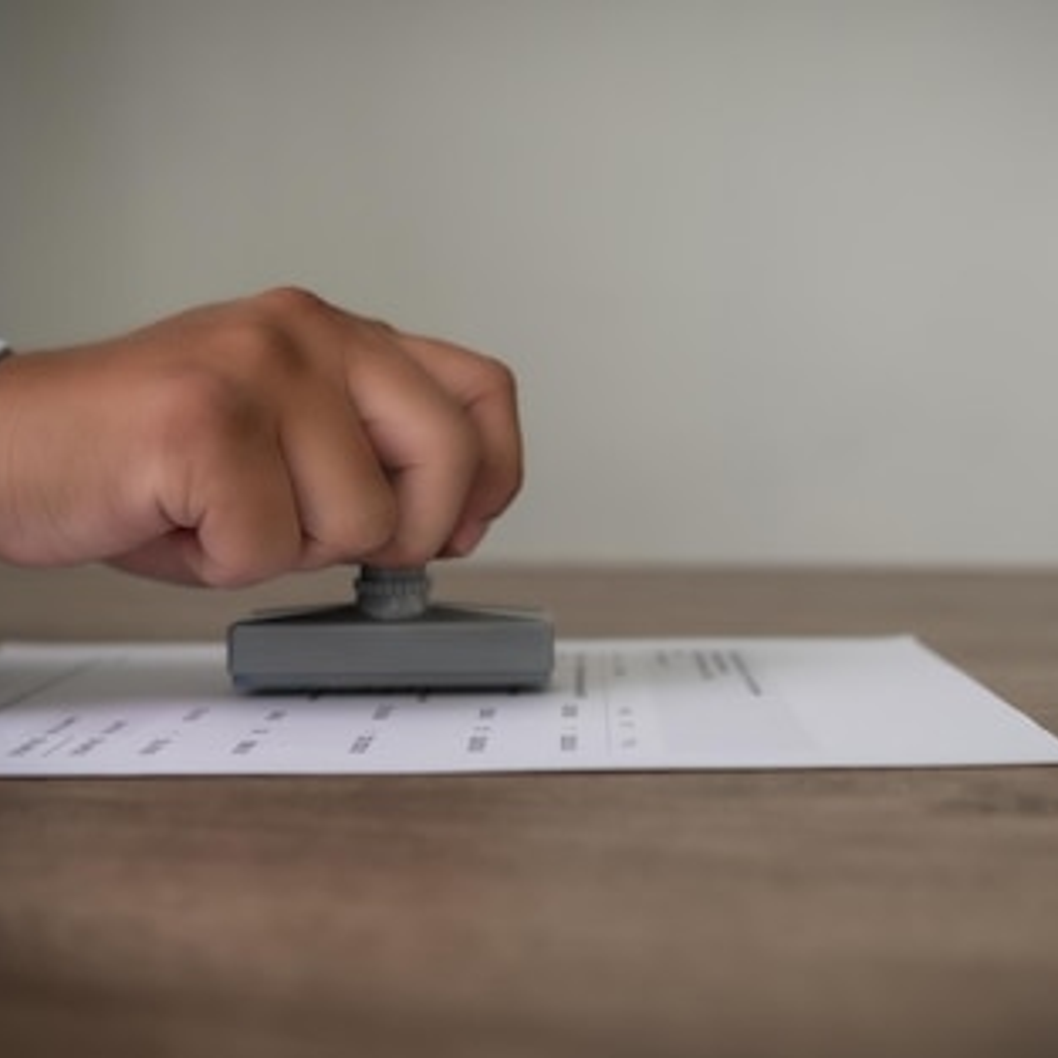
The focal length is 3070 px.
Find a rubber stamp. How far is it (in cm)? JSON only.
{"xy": [393, 643], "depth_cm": 61.0}
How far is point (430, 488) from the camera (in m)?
0.591
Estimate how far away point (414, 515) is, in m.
0.596
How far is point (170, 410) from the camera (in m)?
0.553
